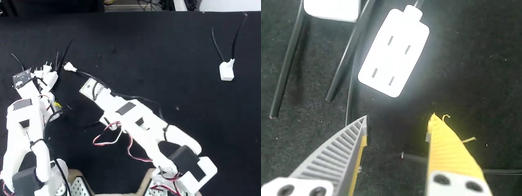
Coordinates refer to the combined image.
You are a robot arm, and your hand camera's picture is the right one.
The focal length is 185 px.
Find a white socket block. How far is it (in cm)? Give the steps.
Pixel: (394, 53)
Edge pixels: (376, 89), (416, 8)
Apparent size = √((416 - 376)² + (89 - 8)²) = 90 px
Actual size ≈ 5.5 cm
Distance from the camera = focal length · actual size / apparent size = 185 · 5.5 / 90 = 11.3 cm
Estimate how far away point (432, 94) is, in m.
0.14
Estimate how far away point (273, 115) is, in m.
0.13
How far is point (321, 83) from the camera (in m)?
0.14
